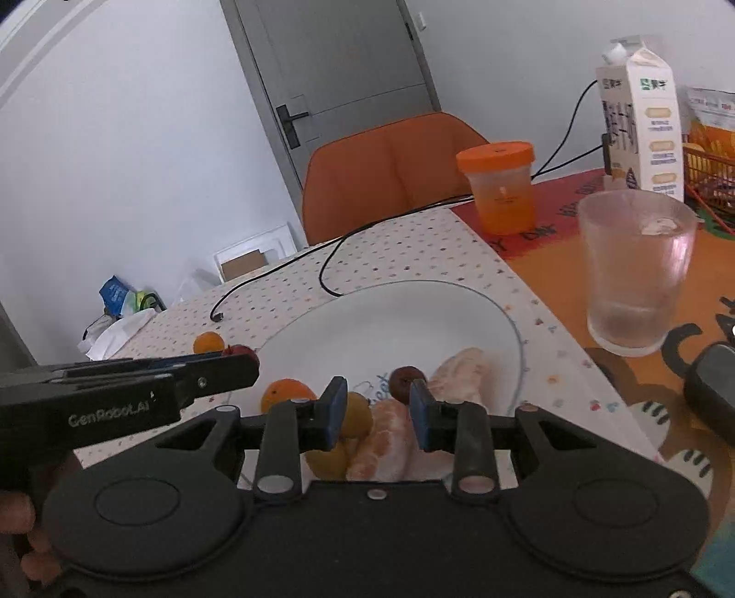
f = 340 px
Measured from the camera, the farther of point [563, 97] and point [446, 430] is point [563, 97].
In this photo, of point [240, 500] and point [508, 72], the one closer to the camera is point [240, 500].
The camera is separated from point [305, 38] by one thousand two hundred ninety-two millimetres.
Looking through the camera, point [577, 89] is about six hundred twenty-four millimetres away.
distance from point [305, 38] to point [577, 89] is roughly one thousand three hundred thirty-five millimetres
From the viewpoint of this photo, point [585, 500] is forty-five millimetres away.
